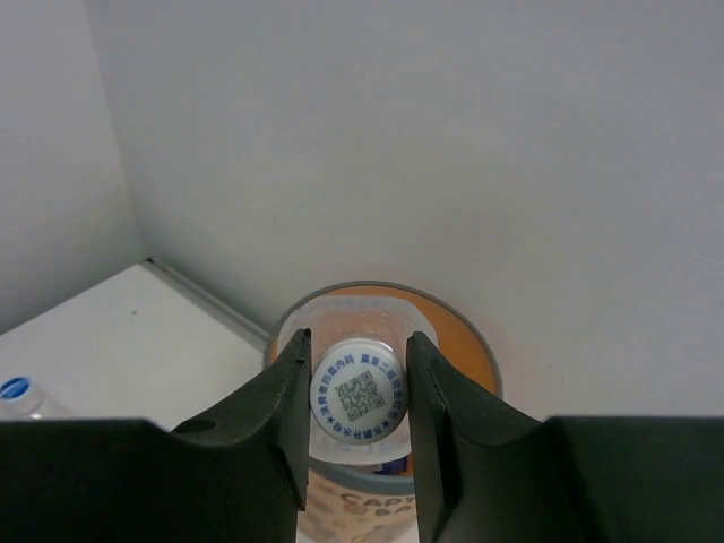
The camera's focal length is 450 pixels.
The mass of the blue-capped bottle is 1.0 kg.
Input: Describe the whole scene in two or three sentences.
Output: A black two-fingered gripper holds a translucent container by its round white cap, seen from above. Behind it is a round, grey-rimmed object with an orange area inside, and a clear bottle with a blue cap stands at the left edge. The surface and walls around them are plain white or grey.
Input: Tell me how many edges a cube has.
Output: A cube has 12 edges.
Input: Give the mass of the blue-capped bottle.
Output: The blue-capped bottle has a mass of 1.0 kg.
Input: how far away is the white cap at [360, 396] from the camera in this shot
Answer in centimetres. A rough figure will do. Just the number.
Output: 12
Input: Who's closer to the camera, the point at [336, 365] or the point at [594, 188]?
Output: point at [336, 365]
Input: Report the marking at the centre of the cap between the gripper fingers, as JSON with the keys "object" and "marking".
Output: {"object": "white cap", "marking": "QR code"}
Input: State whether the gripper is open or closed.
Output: Closed around a capped object.
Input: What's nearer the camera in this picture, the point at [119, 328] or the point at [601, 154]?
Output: point at [601, 154]
